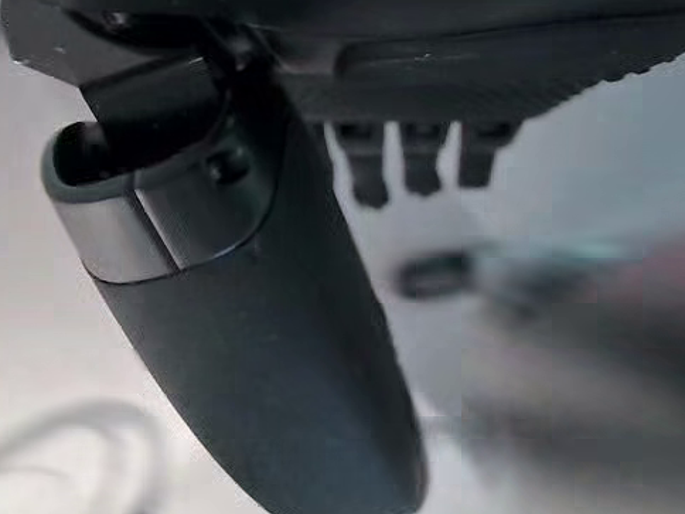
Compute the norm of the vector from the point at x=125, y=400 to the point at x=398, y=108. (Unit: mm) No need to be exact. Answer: about 659mm
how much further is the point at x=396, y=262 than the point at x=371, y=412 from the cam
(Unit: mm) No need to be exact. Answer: about 518mm
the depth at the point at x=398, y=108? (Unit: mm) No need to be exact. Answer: about 81mm
